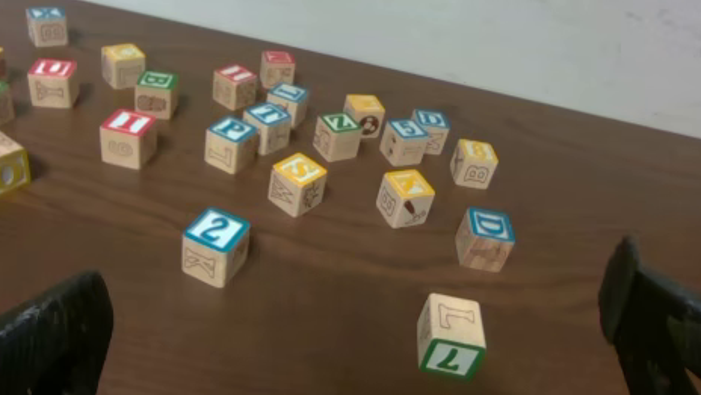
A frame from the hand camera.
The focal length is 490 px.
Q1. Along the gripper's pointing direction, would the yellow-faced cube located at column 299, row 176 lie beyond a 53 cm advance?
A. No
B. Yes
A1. A

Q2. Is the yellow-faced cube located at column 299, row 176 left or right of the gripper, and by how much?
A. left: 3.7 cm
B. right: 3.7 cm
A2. A

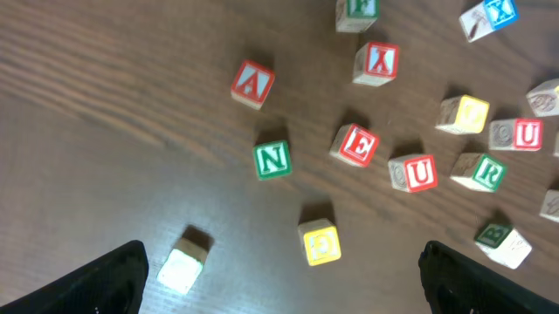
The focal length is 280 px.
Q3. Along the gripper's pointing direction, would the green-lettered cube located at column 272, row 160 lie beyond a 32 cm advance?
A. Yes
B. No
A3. B

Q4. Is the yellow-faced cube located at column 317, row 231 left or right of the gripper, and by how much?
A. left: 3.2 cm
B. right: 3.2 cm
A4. B

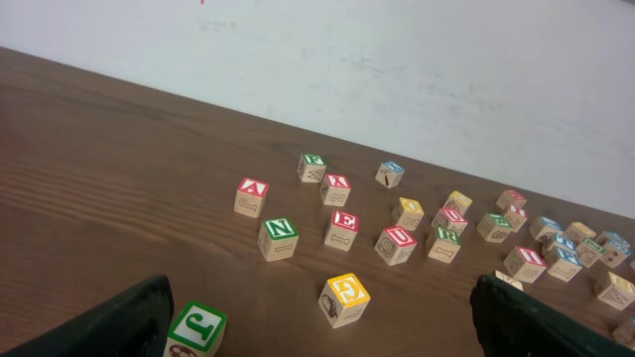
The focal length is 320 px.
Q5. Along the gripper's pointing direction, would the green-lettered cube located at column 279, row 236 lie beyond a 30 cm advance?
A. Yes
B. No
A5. B

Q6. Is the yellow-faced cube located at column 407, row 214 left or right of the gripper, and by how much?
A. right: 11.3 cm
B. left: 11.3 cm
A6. A

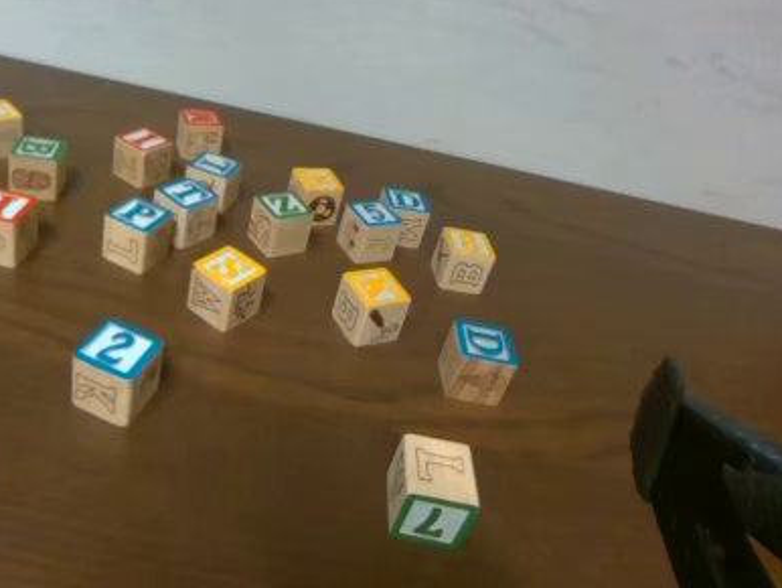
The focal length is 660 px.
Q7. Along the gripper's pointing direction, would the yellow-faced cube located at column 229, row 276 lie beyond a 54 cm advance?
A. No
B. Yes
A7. A

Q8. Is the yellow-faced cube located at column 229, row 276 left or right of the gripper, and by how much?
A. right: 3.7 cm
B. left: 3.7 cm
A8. B

